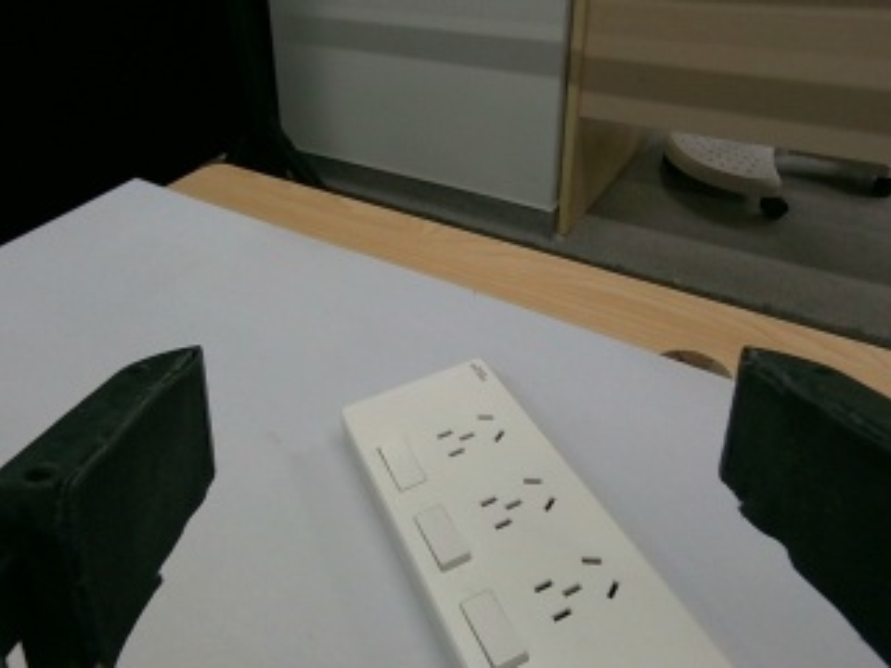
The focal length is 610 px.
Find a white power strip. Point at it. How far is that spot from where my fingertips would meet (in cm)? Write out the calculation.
Where the fingertips would meet: at (459, 368), depth ≈ 11.2 cm
White power strip: at (549, 594), depth ≈ 23.6 cm
Forward = object depth − fingertip depth = 23.6 − 11.2 = 12.4 cm
Right of the fingertips ≈ 4.5 cm
Down from the fingertips ≈ 9.6 cm
Distance = √(forward² + right² + down²) = √(12.4² + 4.5² + 9.6²) = 16.3 cm
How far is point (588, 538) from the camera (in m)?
0.25
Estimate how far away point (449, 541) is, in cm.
25.5
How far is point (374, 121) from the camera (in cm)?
170.2
